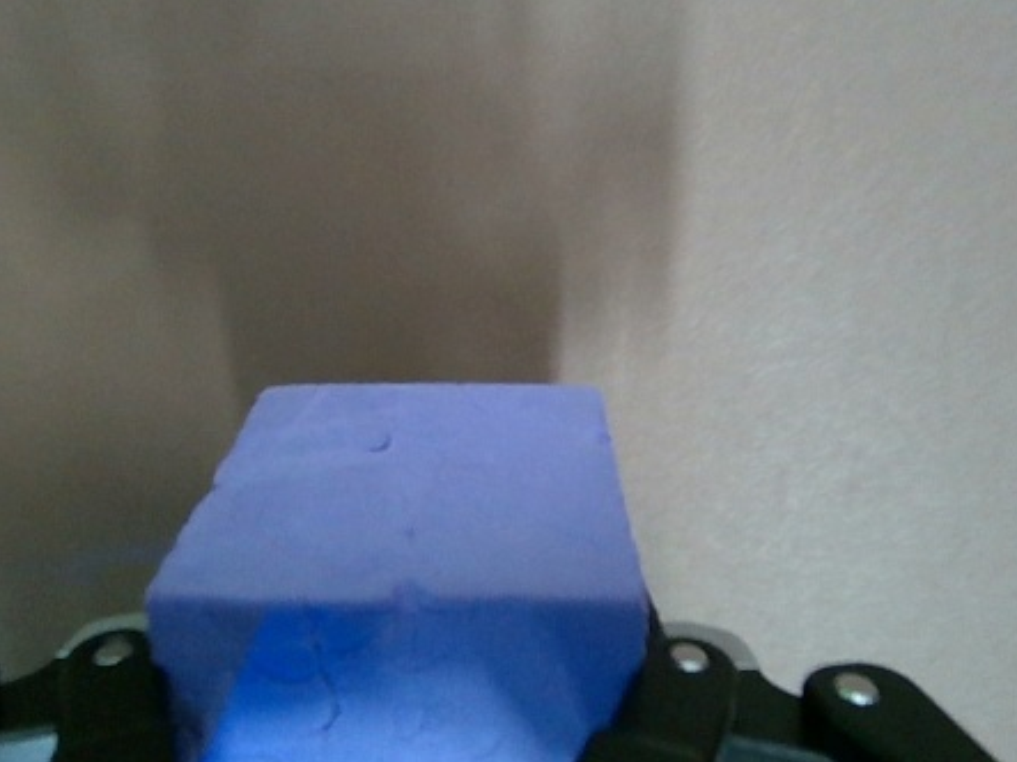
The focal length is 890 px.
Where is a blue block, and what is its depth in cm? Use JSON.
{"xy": [400, 600], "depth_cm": 10.6}
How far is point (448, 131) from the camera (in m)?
0.180
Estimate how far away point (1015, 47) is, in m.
0.162
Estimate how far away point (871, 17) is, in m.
0.164
